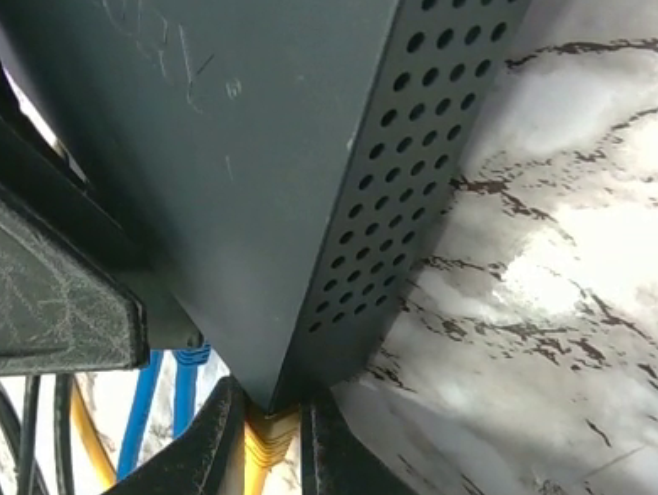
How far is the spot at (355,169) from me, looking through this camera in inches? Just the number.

3.5

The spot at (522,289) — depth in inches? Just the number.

4.3

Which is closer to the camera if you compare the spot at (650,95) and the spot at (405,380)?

spot at (650,95)

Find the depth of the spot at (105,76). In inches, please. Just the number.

5.4

